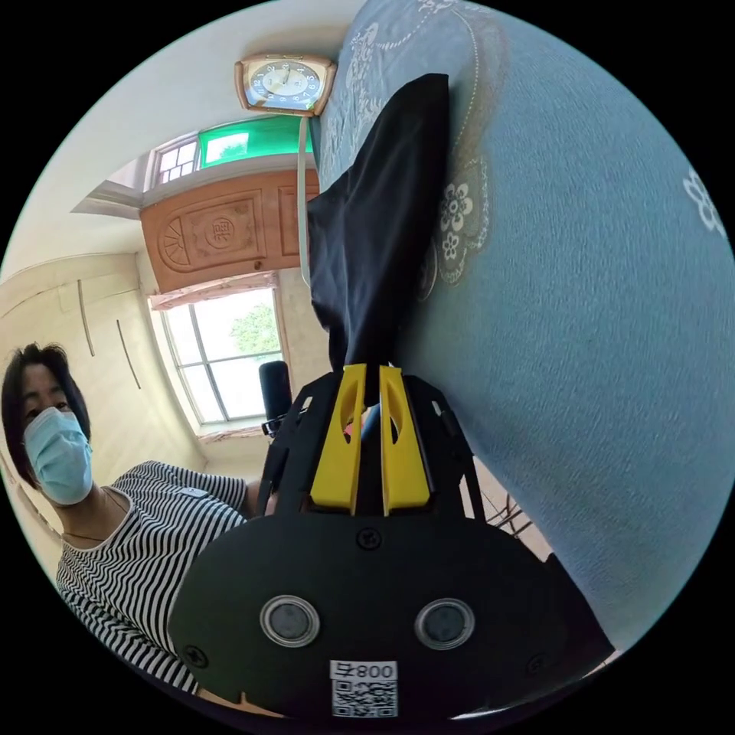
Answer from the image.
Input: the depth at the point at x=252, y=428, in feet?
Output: About 10.0 feet
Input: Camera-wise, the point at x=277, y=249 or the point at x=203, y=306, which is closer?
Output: The point at x=277, y=249
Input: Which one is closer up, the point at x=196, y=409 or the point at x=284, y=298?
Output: The point at x=284, y=298
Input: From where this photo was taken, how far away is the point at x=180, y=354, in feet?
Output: About 7.7 feet
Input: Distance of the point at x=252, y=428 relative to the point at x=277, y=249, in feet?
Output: About 8.7 feet
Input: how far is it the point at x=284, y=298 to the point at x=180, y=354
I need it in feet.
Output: About 5.8 feet
